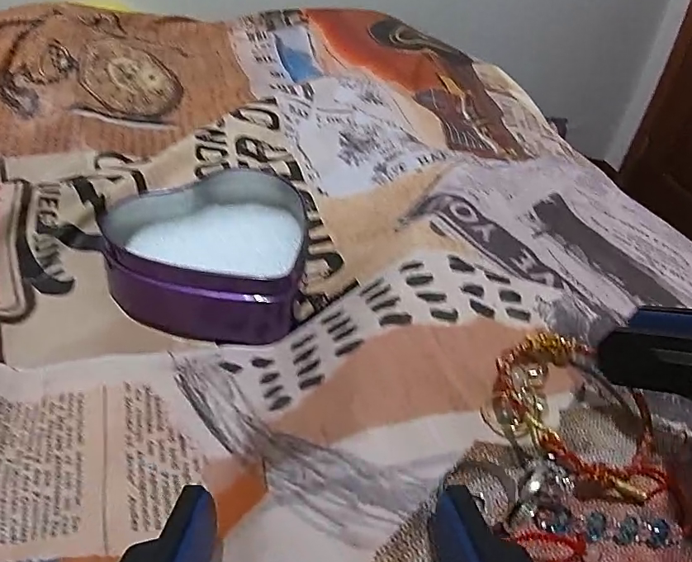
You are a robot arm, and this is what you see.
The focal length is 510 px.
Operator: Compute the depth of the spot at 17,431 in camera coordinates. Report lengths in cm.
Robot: That's 15.3 cm.
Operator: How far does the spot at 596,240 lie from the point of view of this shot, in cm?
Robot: It's 31.3 cm away.
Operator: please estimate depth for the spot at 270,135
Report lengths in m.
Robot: Its depth is about 0.368 m.
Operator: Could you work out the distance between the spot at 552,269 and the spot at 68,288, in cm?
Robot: I get 24.5 cm.
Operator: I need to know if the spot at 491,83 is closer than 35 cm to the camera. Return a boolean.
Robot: false
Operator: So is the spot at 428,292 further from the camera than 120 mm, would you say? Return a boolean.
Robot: true
